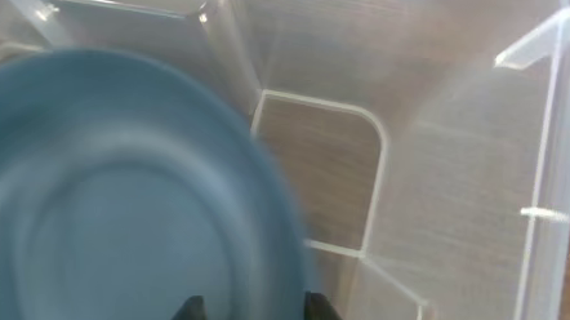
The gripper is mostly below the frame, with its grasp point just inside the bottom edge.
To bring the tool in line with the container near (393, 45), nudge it right.
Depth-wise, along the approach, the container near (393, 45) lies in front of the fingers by 16.8 centimetres.
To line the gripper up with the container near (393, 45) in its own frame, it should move 8.2 centimetres to the right and 3.5 centimetres up.
